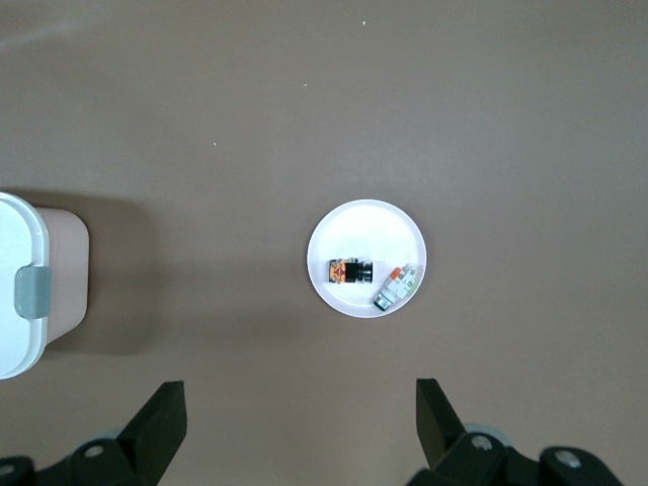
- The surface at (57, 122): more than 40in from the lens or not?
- no
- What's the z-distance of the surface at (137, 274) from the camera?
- about 25.0in
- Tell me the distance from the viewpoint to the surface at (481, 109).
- about 23.7in
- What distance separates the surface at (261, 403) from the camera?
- about 25.5in
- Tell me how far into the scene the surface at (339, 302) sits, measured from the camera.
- about 24.6in
